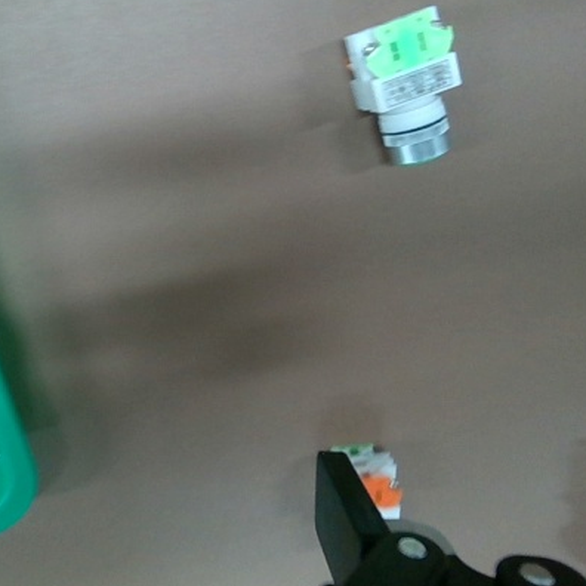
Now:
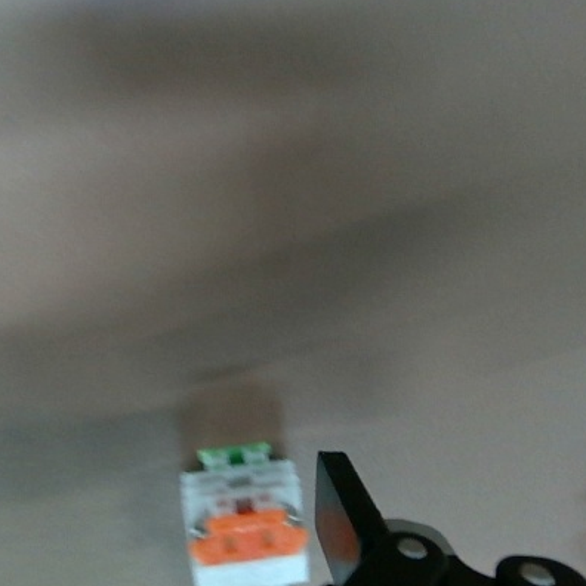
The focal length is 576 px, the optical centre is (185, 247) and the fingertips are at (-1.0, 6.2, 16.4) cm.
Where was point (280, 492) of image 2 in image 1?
[385, 468]
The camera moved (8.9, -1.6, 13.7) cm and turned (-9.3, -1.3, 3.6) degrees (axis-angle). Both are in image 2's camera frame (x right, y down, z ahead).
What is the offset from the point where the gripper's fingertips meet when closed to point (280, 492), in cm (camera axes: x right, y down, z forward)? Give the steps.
Same point in image 1: (385, 468)
Lens distortion: small
Corrected for the turn = (385, 468) rotated by (9.3, 1.3, -3.6) degrees = (401, 355)
Parallax in y = 355 - 492 = -137 px
Pixels from centre = 355 - 247 = 108 px
Depth = (focal length * move down - pixels from centre * move ahead) / parallax = (576 * (-1.6) - 108 * 13.7) / (-137) = (-921.6 - 1479.6) / (-137) = -2401.2 / (-137) = 17.5 cm
Right of the camera = (x - centre x) * depth / focal length = (280 - 185) * 17.5 / 576 = 2.9 cm
Down from the camera = (y - centre y) * depth / focal length = (492 - 247) * 17.5 / 576 = 7.4 cm
Offset = (right, down, depth) - fingertips = (2.9, 7.4, 17.5) - (-1.0, 6.2, 16.4) = (3.9, 1.2, 1.1) cm
Between the fingers? maybe
